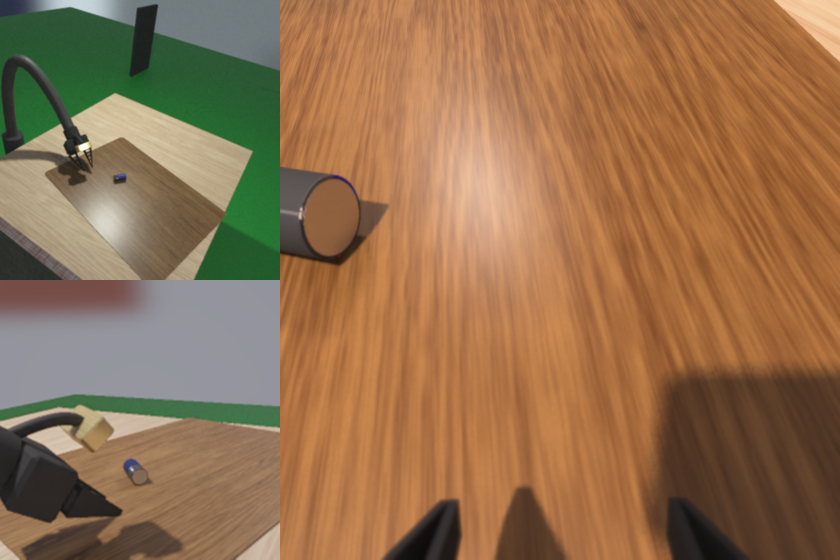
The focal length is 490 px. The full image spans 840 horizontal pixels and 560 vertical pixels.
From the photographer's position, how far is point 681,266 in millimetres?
143

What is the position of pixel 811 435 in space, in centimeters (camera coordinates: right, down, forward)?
(5.6, 3.5, 10.9)

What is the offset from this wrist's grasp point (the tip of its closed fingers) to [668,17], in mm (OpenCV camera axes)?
(53, -170, 157)

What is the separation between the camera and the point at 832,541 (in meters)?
0.10

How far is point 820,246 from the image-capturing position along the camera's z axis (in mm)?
143

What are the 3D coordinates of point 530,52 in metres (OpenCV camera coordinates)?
(-0.014, -0.107, 0.230)

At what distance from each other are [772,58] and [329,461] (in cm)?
22.1

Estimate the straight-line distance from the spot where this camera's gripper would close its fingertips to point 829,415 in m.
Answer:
0.07

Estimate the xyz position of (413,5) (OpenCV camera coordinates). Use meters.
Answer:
(-0.083, -0.155, 0.275)

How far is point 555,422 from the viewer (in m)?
0.12

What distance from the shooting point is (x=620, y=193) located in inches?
6.46

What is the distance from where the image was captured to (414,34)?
25.2 cm

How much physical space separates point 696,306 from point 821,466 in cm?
4.7

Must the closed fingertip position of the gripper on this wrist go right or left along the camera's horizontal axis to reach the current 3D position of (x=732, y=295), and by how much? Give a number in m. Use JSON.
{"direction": "right", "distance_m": 0.047}

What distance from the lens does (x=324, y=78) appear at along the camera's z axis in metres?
0.23

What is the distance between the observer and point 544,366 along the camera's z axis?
0.13m

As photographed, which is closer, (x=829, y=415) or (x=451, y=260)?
(x=829, y=415)

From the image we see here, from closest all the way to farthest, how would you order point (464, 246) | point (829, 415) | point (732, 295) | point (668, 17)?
point (829, 415), point (732, 295), point (464, 246), point (668, 17)

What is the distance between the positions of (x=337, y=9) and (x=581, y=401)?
0.28m

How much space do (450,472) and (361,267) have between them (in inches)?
2.90

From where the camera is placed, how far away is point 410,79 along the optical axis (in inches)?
8.80

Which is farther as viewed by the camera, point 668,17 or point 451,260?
point 668,17

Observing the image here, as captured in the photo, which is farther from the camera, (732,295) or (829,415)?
(732,295)

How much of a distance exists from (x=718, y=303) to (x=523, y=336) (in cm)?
5.4

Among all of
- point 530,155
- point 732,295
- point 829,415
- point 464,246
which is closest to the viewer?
point 829,415
